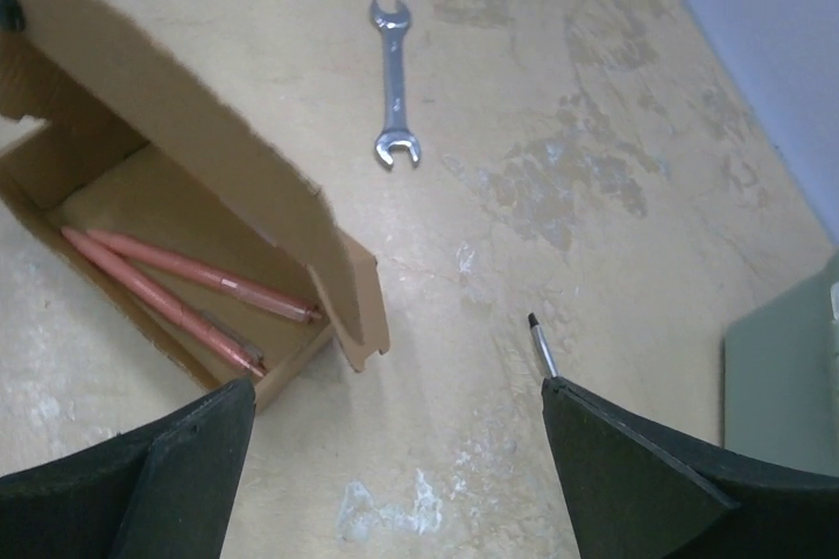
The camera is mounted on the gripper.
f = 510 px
<question>Left or right in the image: which way should the redder white-labelled pen seen at (150, 291) be moved to line up with the gripper? Return JSON.</question>
<answer>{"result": "right"}</answer>
<question>Against the redder white-labelled pen seen at (150, 291), is the plain brown corrugated cardboard box seen at (143, 163) down or up in the picture? Return JSON.</question>
<answer>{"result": "up"}</answer>
<question>In which horizontal direction must the plain brown corrugated cardboard box seen at (143, 163) be translated to be centred in the frame? Return JSON.</question>
<answer>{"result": "right"}</answer>
